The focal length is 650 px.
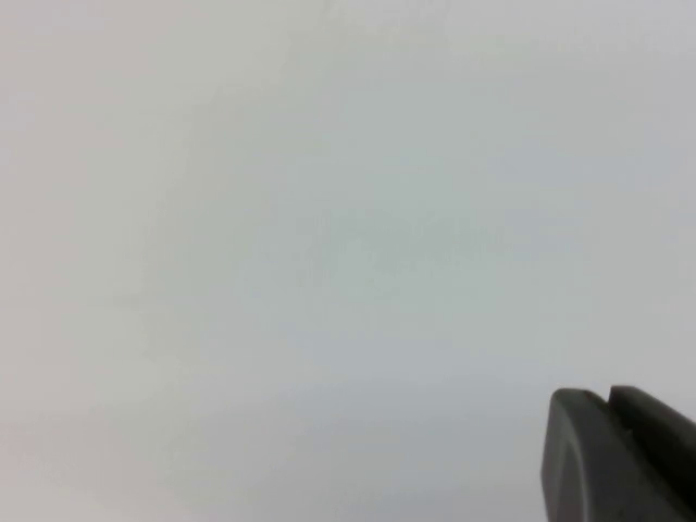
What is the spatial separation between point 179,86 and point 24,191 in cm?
9.6

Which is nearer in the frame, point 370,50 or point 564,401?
point 564,401

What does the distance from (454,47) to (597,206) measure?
0.104 m

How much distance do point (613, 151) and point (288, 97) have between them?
6.24 inches

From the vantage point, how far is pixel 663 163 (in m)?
0.317

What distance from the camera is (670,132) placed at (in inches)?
12.39

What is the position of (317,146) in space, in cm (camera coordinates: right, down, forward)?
(-1.3, -6.1, 32.4)

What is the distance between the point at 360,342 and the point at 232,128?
0.126 meters

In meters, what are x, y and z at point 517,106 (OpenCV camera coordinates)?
(0.083, -0.078, 0.315)

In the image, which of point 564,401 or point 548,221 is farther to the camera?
point 548,221

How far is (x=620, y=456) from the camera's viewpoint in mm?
86

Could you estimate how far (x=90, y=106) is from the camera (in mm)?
325

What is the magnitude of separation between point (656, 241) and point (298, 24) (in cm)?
20.3

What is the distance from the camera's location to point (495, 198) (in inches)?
12.69

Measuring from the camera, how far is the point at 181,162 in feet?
1.078

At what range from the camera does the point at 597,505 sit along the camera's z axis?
0.076 m

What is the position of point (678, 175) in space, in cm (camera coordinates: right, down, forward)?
(16.1, -4.5, 31.9)

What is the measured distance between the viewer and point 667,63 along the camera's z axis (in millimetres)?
309

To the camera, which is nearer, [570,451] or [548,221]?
[570,451]

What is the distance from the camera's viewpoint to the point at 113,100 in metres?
0.324

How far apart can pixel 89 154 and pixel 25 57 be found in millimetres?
55
